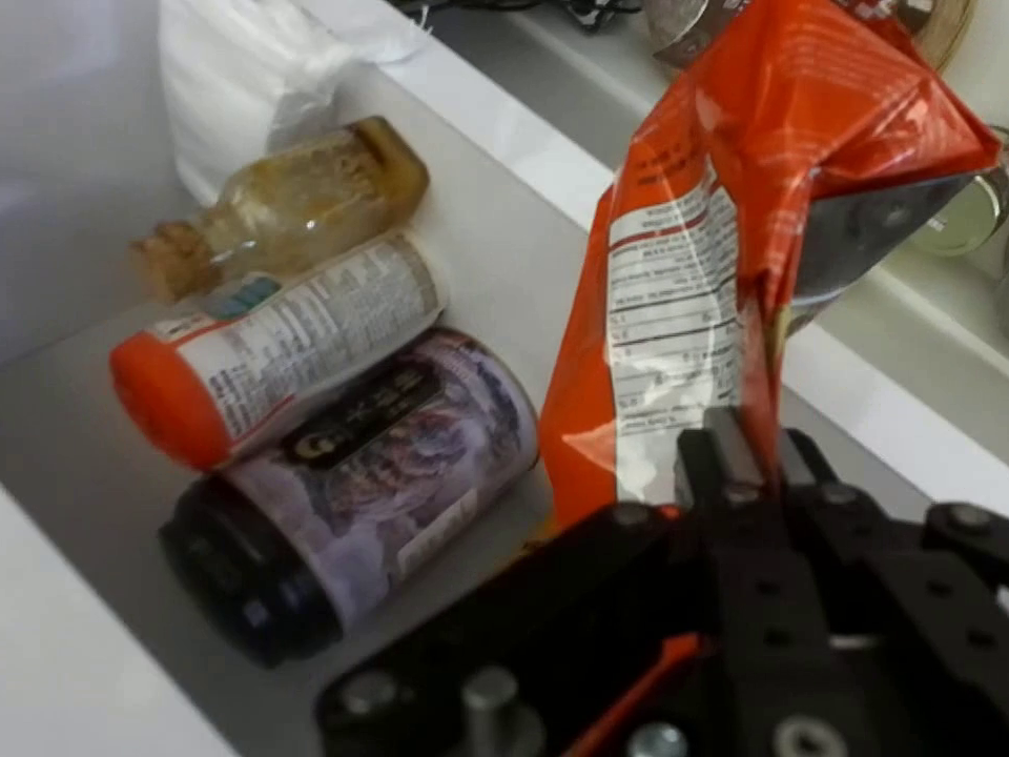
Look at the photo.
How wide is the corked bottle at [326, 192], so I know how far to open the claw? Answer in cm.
4.8 cm

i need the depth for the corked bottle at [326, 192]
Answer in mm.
329 mm

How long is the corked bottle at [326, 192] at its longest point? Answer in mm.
122 mm

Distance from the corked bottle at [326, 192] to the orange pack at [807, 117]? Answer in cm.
24.1 cm

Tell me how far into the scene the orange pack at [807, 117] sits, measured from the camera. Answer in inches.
5.8 in

